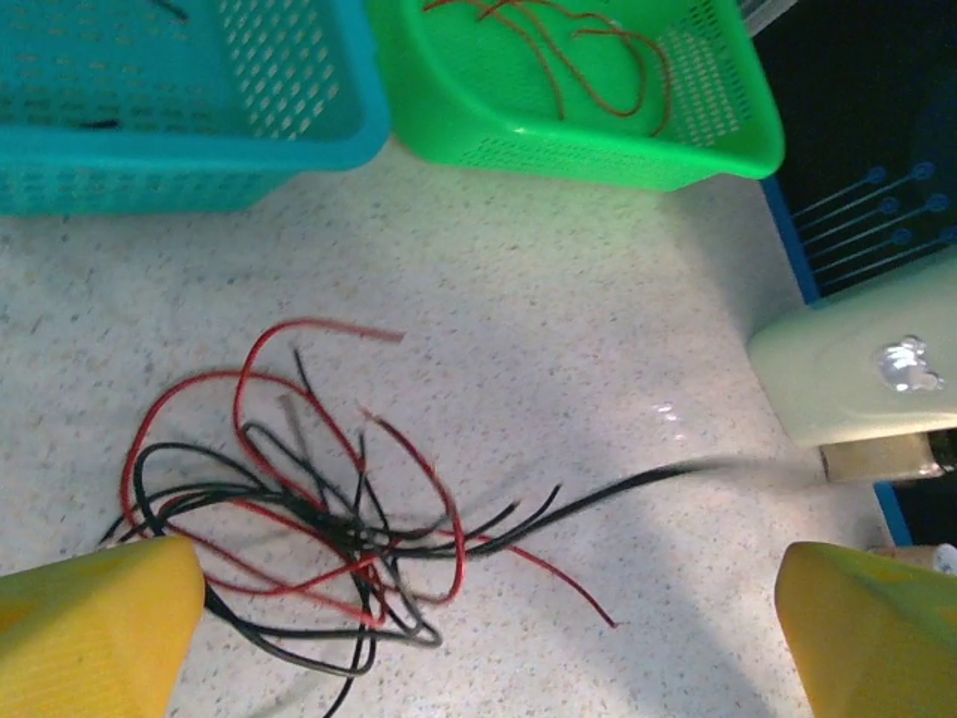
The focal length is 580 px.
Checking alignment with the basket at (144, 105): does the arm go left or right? left
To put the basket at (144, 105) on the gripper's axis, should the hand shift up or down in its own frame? up
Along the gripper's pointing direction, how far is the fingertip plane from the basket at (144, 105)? about 270 millimeters
